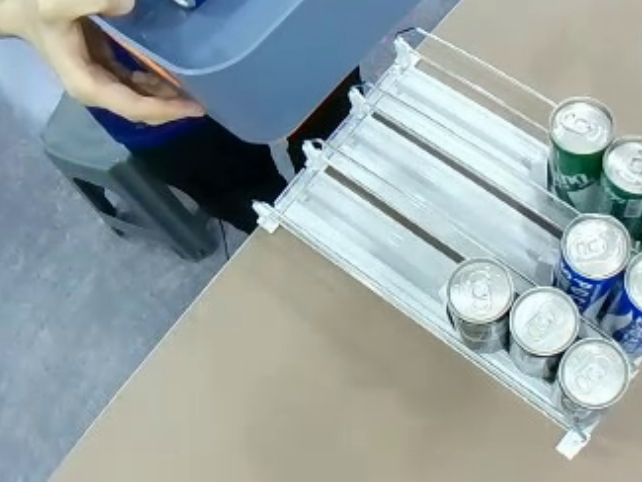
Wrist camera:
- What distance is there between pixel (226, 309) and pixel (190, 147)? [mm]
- 288 millimetres
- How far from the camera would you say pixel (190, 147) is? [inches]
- 35.5 inches
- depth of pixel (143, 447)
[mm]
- 668 millimetres
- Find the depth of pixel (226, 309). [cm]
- 69.6 centimetres
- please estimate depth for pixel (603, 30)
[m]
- 0.704 metres
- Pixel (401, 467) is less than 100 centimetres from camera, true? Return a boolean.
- true
